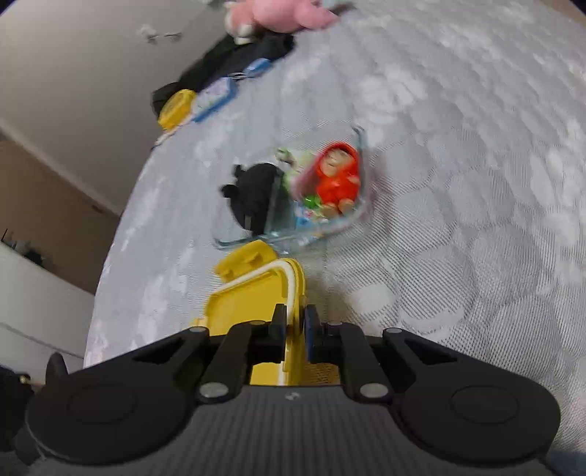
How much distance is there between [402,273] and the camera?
232 mm

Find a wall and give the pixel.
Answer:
[73,73]

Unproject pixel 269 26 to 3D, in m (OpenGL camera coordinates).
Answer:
(-0.087, 0.776, -0.724)

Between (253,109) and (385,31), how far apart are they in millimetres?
382

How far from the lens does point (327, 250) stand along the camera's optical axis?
287 mm

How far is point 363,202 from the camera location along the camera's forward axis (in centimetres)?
22.5

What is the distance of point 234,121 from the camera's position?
57.1 cm

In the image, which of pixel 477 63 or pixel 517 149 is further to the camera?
pixel 477 63

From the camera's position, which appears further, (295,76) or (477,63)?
(295,76)

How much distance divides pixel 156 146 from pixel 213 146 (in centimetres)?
45.0

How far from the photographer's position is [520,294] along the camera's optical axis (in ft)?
0.536

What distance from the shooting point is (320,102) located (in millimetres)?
434

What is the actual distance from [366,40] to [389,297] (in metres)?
0.592

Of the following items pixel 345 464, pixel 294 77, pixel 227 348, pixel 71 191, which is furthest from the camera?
pixel 71 191

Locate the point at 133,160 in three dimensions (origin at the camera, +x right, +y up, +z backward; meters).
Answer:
(-1.148, 0.608, -1.626)

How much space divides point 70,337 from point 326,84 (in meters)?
1.662

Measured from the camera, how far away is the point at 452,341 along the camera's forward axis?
0.181 m

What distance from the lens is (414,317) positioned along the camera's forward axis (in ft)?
0.685
